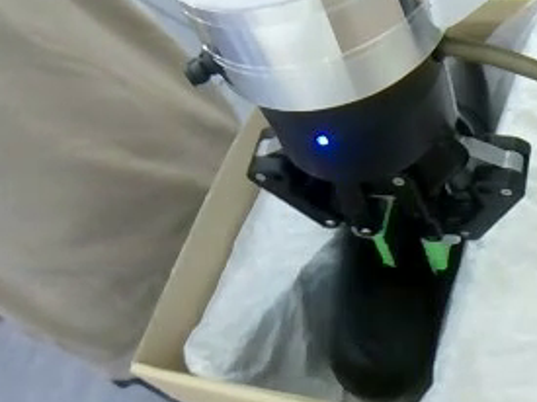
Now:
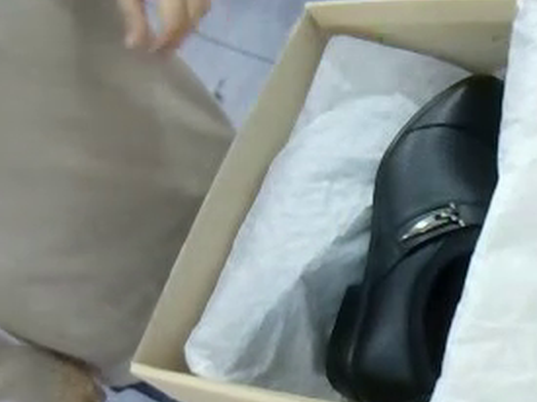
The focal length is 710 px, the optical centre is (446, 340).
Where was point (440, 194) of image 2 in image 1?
hidden
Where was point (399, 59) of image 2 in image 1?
hidden
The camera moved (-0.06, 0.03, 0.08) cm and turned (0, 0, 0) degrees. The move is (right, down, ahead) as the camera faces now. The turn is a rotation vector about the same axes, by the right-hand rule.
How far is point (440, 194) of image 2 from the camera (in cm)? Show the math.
Match in image 1: hidden, so can't triangulate
Depth by eye ≈ 46.7 cm
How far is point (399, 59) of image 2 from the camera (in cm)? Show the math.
Match in image 1: hidden, so can't triangulate
Depth by eye ≈ 55.3 cm
